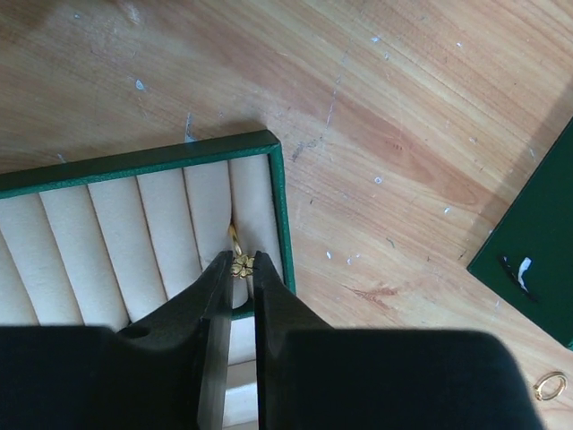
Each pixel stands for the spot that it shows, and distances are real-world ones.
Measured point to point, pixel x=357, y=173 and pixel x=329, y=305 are 7 centimeters apart.
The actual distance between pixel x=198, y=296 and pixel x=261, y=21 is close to 10 centimeters.
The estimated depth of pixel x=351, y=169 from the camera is 17 centimeters.
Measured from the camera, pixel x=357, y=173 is 17 centimeters away.
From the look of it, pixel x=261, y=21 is 14 centimeters from the camera.
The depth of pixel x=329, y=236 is 18 centimeters.
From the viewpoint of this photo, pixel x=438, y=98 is 16 centimeters away.
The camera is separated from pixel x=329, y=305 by 19 centimeters.
